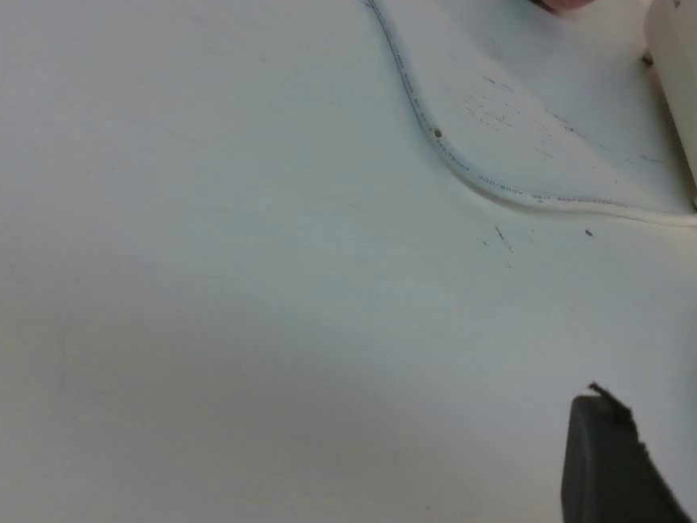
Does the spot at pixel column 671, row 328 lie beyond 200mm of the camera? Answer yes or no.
Yes.
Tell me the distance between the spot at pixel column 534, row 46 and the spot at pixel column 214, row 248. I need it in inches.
~11.9in.
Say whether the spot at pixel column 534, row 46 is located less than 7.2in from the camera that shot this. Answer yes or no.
No.
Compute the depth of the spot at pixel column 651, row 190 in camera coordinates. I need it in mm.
~412mm.
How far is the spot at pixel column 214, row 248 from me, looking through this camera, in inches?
~9.0in.
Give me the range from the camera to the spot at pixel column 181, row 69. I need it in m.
~0.271m.
